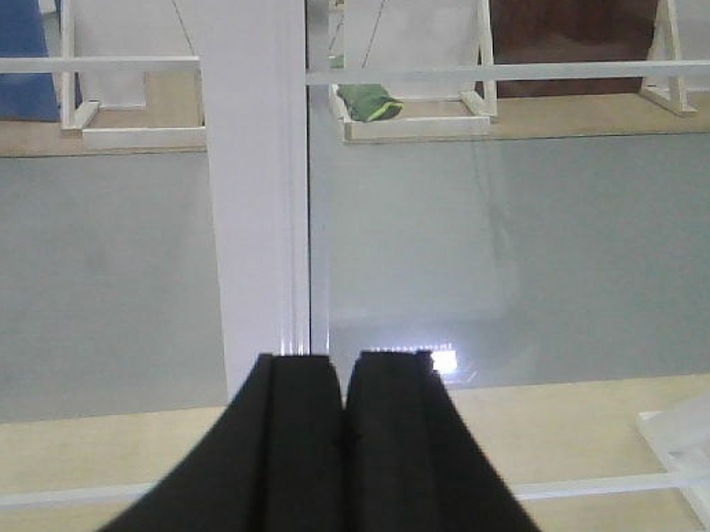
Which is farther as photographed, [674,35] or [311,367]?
[674,35]

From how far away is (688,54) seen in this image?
52.7 cm

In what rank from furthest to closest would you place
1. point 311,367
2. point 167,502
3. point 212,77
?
point 212,77 > point 311,367 > point 167,502

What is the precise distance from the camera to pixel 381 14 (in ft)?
1.525

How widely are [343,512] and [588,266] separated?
1.885 feet

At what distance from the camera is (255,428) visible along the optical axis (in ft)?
0.300

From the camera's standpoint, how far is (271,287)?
0.567 metres

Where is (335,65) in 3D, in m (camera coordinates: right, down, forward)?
(-0.014, -0.143, 0.476)

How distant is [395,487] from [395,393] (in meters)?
0.018

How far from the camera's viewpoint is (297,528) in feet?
0.253

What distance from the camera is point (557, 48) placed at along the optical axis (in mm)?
509

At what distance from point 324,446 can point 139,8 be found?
44.6 centimetres

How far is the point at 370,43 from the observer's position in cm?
47.3

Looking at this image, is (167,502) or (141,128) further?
(141,128)

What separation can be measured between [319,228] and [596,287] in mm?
268

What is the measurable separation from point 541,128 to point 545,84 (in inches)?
1.41

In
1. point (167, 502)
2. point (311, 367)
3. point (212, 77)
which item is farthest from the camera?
point (212, 77)

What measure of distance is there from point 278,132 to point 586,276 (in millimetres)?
313

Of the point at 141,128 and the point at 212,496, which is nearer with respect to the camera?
the point at 212,496

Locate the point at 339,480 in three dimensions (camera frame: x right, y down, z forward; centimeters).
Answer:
(-0.2, 2.6, 8.4)

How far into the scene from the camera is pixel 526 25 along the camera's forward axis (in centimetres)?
49.6

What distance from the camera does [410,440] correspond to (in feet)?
0.292

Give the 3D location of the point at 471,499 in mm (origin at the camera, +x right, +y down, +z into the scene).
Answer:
(13, 26, 80)
